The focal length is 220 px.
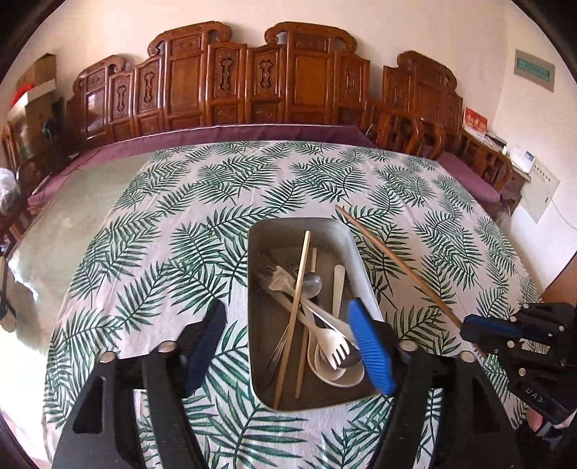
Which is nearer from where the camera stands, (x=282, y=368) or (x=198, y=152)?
(x=282, y=368)

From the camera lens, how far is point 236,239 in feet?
1.027

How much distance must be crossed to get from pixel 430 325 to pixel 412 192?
340 mm

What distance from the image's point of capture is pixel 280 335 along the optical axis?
0.726 feet

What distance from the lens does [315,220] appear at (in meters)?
0.276

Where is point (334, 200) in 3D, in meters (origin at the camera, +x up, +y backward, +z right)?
(0.085, -0.401, 0.086)

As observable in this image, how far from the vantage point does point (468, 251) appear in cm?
33.5

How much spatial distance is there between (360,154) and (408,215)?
0.905 ft

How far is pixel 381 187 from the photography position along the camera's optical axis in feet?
1.494

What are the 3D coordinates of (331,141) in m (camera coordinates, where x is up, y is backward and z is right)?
(0.477, -0.927, 0.200)

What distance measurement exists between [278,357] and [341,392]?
0.074m

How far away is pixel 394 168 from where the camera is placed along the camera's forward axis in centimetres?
53.9

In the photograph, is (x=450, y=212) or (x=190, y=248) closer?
(x=190, y=248)

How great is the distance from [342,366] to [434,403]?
14.0cm

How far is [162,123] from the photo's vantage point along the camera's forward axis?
101.2cm

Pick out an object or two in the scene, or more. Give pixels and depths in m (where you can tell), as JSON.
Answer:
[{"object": "grey rectangular bin", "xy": [346, 238], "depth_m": 0.268}, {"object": "white plastic fork", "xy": [334, 346], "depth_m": 0.182}, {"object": "round table", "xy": [90, 201]}, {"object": "pale chopstick", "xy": [294, 306], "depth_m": 0.216}]

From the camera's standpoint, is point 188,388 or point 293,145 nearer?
point 188,388

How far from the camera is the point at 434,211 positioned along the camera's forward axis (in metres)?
0.412
